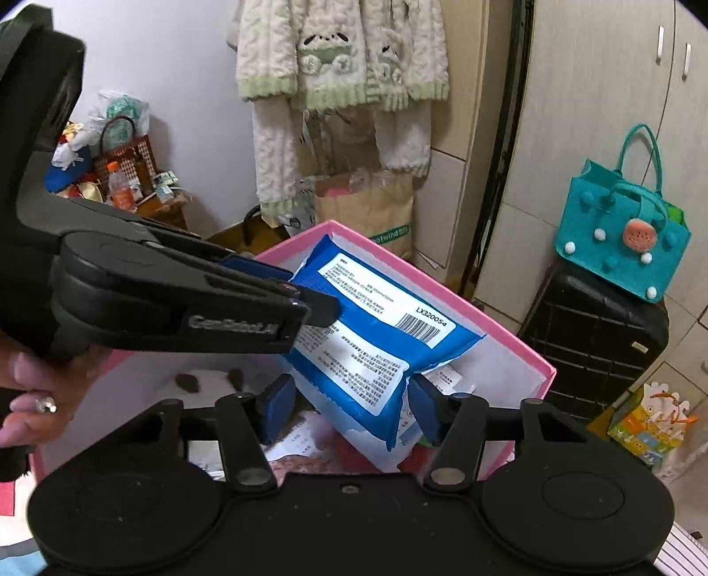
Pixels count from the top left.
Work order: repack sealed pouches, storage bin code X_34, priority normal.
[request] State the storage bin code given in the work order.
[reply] X_34
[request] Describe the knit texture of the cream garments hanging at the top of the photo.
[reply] They have a chunky cable-knit texture.
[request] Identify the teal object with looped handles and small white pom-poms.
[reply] It is a handbag.
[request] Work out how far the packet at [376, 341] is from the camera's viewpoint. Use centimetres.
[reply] 15.8 cm
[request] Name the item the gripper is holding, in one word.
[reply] Packet
